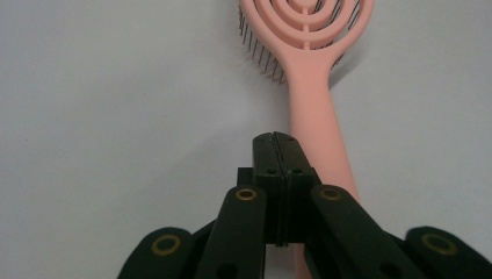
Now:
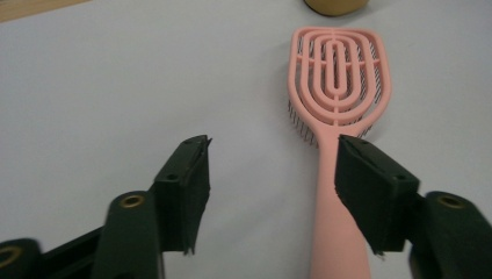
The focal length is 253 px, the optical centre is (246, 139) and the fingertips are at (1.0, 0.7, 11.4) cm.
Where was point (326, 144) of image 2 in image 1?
[296, 74]
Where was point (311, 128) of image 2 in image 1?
[275, 54]
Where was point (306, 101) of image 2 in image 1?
[267, 16]
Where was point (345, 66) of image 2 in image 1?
out of view
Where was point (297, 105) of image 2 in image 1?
[255, 21]
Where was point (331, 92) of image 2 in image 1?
[298, 3]
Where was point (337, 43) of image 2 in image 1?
out of view
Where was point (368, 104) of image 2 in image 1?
[346, 19]
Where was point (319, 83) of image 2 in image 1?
out of view
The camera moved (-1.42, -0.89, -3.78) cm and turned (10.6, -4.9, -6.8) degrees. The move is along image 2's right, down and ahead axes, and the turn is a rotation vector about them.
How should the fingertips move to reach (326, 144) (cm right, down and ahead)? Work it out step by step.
Same point in image 1: (296, 74)
Lens distortion: small
Corrected for the turn = (296, 74) rotated by (-10.6, 4.9, 6.8) degrees = (322, 129)
Disparity in y = 129 - 144 = -15 px
Pixels from centre = 129 - 139 = -10 px
Depth = (focal length * move down - pixels from centre * move ahead) / disparity = (253 * (-0.89) - (-10) * (-3.78)) / (-15) = (-225.17 - 37.8) / (-15) = -262.97 / (-15) = 17.5 cm
Right of the camera = (x - centre x) * depth / focal length = (326 - 246) * 17.5 / 253 = 5.5 cm
Down from the camera = (y - centre y) * depth / focal length = (144 - 139) * 17.5 / 253 = 0.3 cm
Offset = (right, down, depth) - fingertips = (5.5, 0.3, 17.5) - (1.0, 0.7, 11.4) = (4.5, -0.4, 6.1) cm
Between the fingers? no
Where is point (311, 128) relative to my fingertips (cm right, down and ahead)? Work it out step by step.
Same point in image 1: (275, 54)
Lens distortion: small
Corrected for the turn = (275, 54) rotated by (-10.6, 4.9, 6.8) degrees = (302, 108)
Disparity in y = 108 - 128 = -20 px
Pixels from centre = 108 - 139 = -31 px
Depth = (focal length * move down - pixels from centre * move ahead) / disparity = (253 * (-0.89) - (-31) * (-3.78)) / (-20) = (-225.17 - 117.18) / (-20) = -342.35 / (-20) = 17.1 cm
Right of the camera = (x - centre x) * depth / focal length = (311 - 246) * 17.1 / 253 = 4.4 cm
Down from the camera = (y - centre y) * depth / focal length = (128 - 139) * 17.1 / 253 = -0.7 cm
Offset = (right, down, depth) - fingertips = (4.4, -0.7, 17.1) - (1.0, 0.7, 11.4) = (3.4, -1.4, 5.7) cm
Between the fingers? no
